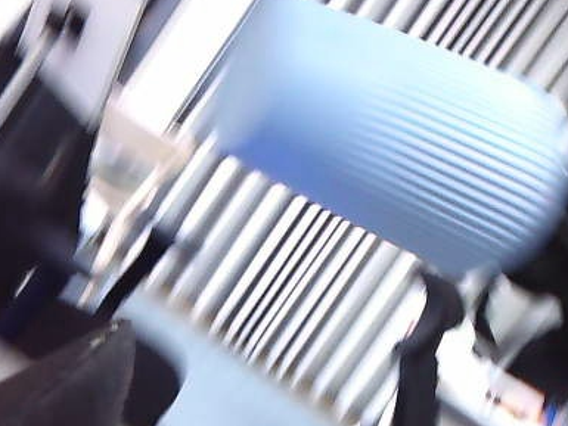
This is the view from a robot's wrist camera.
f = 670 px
Operator: Length of the straight line joining point (385, 232) and point (505, 148)? Answer in cm.
Robot: 5.6
Operator: point (474, 100) further from lens than point (118, 375)
Answer yes or no.
Robot: yes
Operator: Say which is nearer to the lens: point (344, 211) or point (143, 367).
Robot: point (344, 211)
Operator: Quick one: depth of point (104, 56)? Answer in cm.
Robot: 115.3
Operator: Would you say point (505, 148) lies more than 18 centimetres from where the camera is? Answer yes or no.
Robot: yes
Operator: Estimate the camera's range to point (385, 232). Answer in cm.
Robot: 25.9
Operator: how far apart point (474, 100) and point (344, 211)
Answer in cm.
Robot: 6.6
